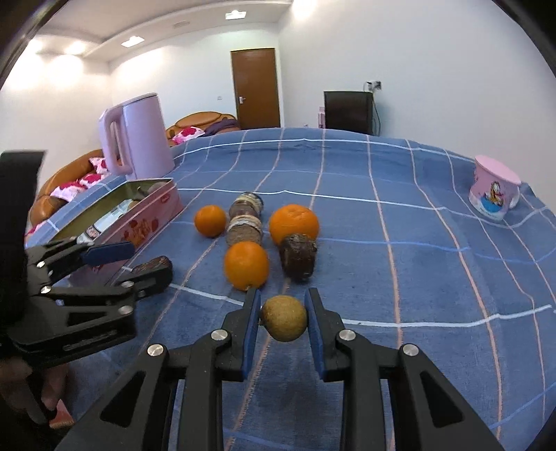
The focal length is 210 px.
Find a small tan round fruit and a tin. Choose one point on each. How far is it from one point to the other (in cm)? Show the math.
Small tan round fruit: pixel (283, 317), depth ≈ 9.9 cm
Tin: pixel (139, 222), depth ≈ 21.8 cm
Difference across the image ≈ 18.1 cm
Depth difference = 21.8 - 9.9 = 11.9 cm
Distance = √(difference across the image² + depth difference²) = √(18.1² + 11.9²) = 21.7 cm
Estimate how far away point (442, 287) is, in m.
0.142
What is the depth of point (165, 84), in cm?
287.3
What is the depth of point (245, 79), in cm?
329.1
